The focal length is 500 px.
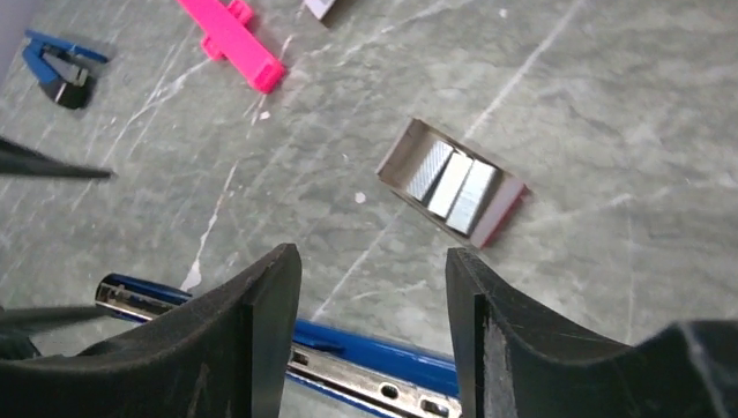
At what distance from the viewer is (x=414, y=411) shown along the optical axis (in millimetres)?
237

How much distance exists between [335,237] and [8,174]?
16.0cm

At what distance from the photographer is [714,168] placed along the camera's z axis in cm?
19.8

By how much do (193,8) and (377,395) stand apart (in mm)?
336

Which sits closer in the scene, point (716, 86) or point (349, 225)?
point (716, 86)

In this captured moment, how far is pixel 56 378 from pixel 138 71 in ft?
1.622

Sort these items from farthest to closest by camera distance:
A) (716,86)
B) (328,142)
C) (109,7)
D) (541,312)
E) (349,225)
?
(109,7) → (328,142) → (349,225) → (716,86) → (541,312)

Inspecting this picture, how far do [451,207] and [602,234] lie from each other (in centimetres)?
7.2

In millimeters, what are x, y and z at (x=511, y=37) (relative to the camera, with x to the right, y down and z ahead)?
(77, -93, 264)

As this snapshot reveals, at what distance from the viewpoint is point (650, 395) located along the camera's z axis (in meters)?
0.040

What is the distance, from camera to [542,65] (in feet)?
0.823

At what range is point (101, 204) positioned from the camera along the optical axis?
45.5 centimetres

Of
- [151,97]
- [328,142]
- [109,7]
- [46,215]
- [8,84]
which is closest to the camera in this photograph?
[328,142]

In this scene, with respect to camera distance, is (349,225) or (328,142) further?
(328,142)

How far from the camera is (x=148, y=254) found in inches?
15.63

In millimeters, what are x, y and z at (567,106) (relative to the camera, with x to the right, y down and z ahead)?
(97, -50, 238)

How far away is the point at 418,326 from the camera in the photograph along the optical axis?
25.5cm

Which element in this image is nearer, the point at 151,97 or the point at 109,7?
the point at 151,97

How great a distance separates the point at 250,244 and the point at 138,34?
0.956ft

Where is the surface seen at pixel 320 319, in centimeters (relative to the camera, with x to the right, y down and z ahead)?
(-2.7, 6.3, 29.1)

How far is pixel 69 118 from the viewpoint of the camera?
53.3 centimetres

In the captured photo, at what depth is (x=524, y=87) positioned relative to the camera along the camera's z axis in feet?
0.831

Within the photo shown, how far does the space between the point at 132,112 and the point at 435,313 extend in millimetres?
356
